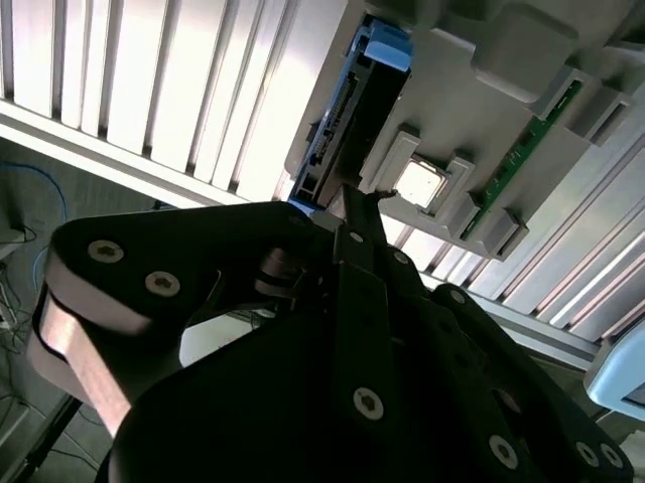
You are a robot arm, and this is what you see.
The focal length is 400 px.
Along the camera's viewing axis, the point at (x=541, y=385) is 0.091 meters out.
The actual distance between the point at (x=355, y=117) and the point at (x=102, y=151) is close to 0.278 meters.
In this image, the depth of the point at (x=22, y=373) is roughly 1.923 meters.
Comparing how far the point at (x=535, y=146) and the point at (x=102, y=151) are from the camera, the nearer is the point at (x=535, y=146).
